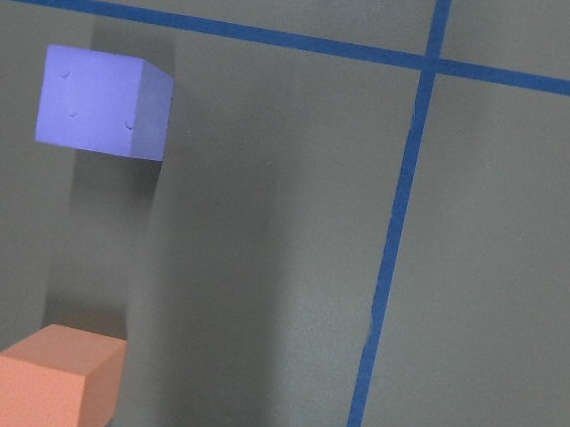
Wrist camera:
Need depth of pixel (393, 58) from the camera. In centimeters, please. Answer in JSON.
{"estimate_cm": 32.4}

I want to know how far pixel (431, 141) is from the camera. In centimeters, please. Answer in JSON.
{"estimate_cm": 32.7}

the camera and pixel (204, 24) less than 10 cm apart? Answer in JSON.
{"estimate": false}

